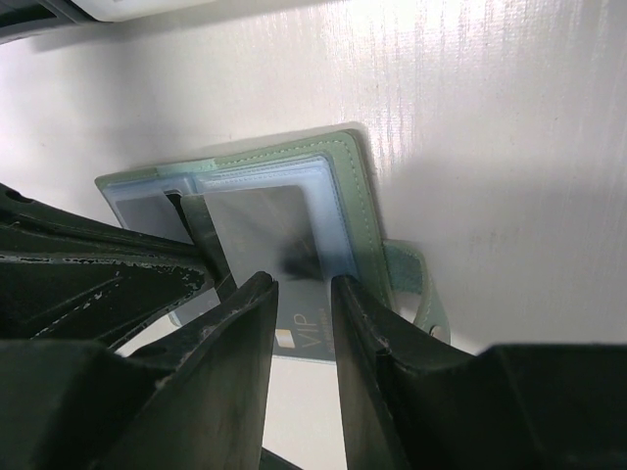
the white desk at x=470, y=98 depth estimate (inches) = 4.1
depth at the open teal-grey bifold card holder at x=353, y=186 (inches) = 5.2
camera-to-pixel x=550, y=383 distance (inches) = 1.2
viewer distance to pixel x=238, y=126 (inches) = 5.9
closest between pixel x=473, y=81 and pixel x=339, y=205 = pixel x=473, y=81
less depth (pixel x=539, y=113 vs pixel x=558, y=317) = pixel x=539, y=113
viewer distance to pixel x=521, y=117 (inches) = 4.0
